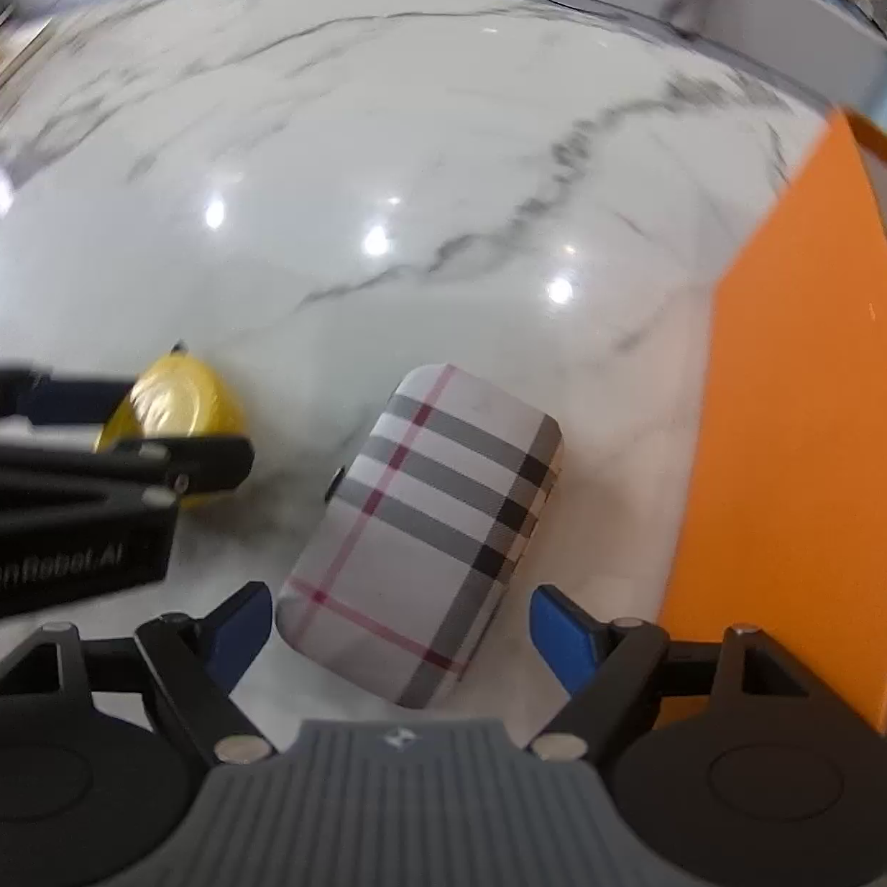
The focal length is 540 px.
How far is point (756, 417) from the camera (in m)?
0.143
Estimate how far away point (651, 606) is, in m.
0.172
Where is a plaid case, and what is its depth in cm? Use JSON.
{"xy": [393, 593], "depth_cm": 14.0}
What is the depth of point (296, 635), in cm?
13.1
